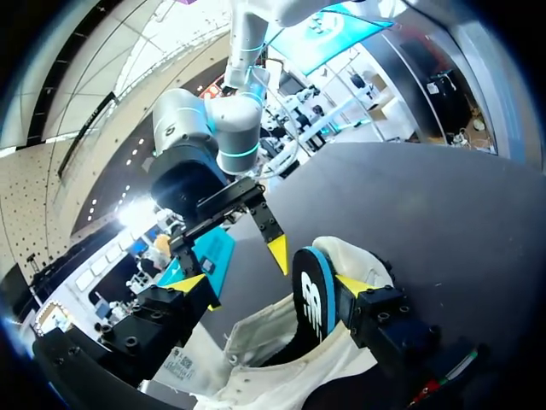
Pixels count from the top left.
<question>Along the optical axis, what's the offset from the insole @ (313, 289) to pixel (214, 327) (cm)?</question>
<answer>about 22.6 centimetres</answer>
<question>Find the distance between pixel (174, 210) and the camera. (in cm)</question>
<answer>about 18.0 centimetres</answer>
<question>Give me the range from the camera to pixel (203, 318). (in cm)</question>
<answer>about 40.9 centimetres</answer>
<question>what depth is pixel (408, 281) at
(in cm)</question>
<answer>about 14.4 centimetres</answer>
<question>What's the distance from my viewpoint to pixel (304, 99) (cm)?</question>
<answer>about 265.7 centimetres</answer>
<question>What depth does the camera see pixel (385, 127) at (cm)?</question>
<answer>about 160.3 centimetres</answer>
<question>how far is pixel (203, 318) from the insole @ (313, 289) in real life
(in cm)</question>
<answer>about 44.3 centimetres</answer>
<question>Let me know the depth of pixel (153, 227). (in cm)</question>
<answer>about 533.6 centimetres</answer>
